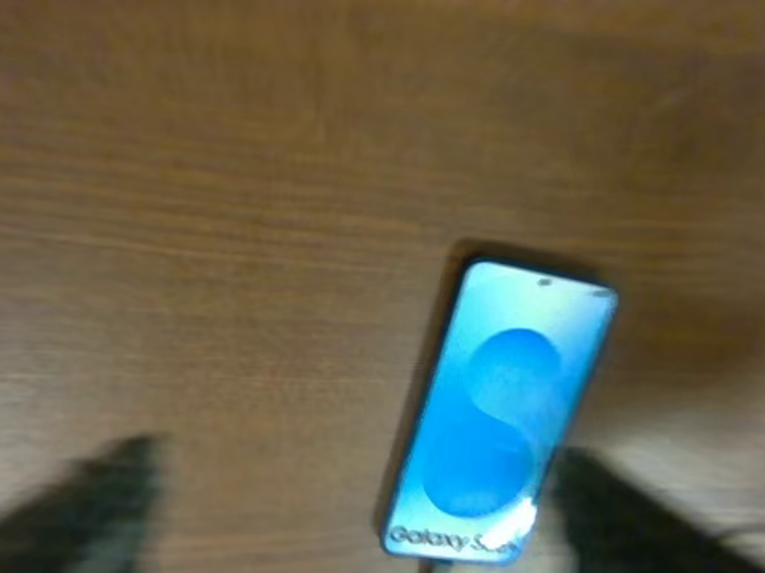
How far off are the gripper fingertips from the phone at column 531, row 311?
156 mm
